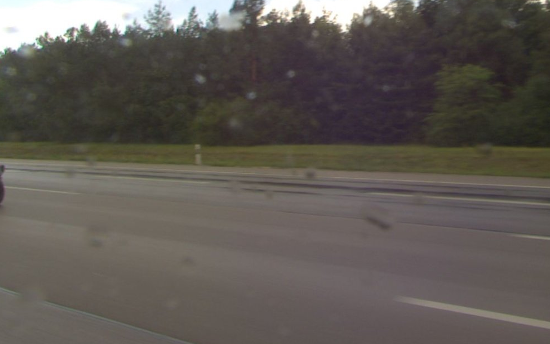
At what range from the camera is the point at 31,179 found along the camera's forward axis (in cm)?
1261

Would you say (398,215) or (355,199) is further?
(355,199)

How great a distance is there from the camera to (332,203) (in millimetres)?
12049

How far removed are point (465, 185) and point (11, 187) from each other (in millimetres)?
11395

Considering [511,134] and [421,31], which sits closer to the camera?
[511,134]

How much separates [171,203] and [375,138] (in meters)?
30.5

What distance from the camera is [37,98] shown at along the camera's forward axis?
58.8 meters

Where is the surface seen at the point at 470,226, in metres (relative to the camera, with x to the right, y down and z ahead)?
(3.20, 0.87, 8.64)

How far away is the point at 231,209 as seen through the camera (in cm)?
1129

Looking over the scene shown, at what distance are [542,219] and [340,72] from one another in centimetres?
3957

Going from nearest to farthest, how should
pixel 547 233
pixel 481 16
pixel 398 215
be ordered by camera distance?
1. pixel 547 233
2. pixel 398 215
3. pixel 481 16

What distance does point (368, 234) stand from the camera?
830 cm

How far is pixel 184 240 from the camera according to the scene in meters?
8.06

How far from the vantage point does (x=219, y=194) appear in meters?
14.2

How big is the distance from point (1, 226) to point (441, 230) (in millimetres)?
7098

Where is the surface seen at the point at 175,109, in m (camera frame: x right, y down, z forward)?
(-7.67, -4.78, 44.58)

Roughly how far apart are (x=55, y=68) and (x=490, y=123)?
151ft

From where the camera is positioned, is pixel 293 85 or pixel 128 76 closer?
pixel 293 85

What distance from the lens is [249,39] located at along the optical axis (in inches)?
1615

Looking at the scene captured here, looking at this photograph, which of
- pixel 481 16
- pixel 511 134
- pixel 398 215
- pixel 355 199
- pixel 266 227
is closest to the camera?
pixel 266 227

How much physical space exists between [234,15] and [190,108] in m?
8.55

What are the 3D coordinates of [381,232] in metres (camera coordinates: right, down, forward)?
(1.65, 0.90, 8.40)

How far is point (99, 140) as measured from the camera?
5078 centimetres
